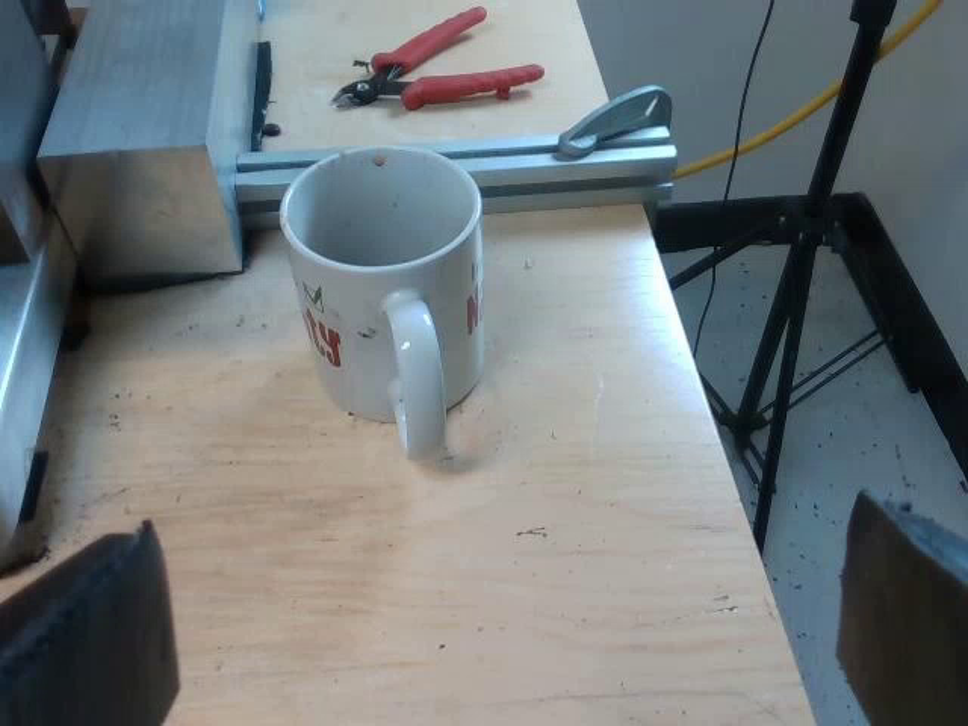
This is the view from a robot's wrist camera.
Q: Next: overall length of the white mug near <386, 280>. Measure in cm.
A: 12.3
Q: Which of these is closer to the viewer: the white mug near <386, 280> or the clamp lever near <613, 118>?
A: white mug
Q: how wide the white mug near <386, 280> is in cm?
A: 7.7
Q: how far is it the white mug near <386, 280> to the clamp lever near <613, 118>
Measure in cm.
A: 22.4
